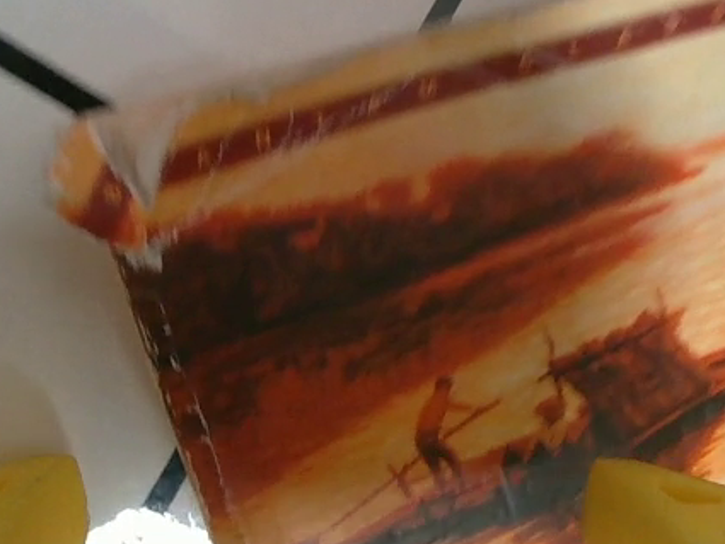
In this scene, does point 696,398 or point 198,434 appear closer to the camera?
point 198,434

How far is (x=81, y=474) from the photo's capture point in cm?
9.4

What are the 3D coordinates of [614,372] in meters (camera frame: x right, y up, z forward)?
(0.039, -0.015, 0.106)

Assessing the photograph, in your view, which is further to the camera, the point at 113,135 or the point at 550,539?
the point at 550,539

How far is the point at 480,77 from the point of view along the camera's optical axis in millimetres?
86

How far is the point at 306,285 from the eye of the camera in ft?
0.284

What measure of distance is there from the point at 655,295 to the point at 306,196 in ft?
0.187

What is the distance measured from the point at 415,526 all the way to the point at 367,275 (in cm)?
3.9

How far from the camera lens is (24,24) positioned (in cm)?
8.3

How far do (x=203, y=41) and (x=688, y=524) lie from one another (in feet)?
0.276

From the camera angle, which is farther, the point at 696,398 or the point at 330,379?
the point at 696,398

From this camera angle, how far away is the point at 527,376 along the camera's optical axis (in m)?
0.101

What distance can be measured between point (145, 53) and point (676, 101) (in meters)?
0.074

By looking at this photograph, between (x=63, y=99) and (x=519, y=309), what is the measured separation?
0.225 feet

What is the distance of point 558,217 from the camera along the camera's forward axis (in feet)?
0.313

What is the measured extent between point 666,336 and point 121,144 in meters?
0.085

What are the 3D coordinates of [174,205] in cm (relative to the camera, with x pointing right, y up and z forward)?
(-2.3, 0.8, 8.0)

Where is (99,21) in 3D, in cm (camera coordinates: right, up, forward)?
(-3.5, 3.3, 8.6)

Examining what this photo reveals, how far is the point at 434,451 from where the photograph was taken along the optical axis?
0.099 m

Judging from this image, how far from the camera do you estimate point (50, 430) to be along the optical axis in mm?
94

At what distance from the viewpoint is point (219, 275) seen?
0.273 ft
